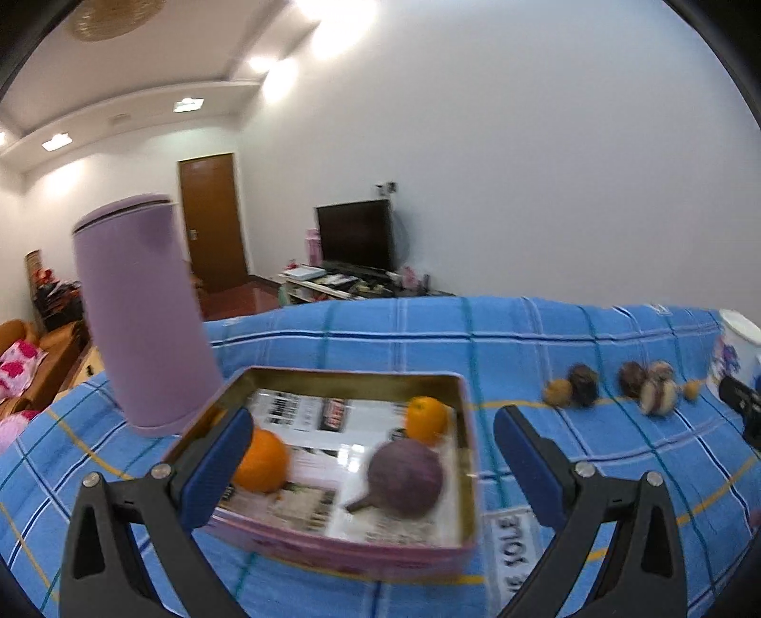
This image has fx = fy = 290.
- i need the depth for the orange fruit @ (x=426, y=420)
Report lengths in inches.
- 7.8 inches, roughly.
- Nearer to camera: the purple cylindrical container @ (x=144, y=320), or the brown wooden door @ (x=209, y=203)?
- The nearer one is the purple cylindrical container.
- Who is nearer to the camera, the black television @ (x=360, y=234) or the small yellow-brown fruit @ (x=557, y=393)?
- The small yellow-brown fruit is nearer the lens.
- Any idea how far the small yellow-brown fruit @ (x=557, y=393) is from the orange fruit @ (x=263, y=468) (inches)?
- About 10.0 inches, straight-line.
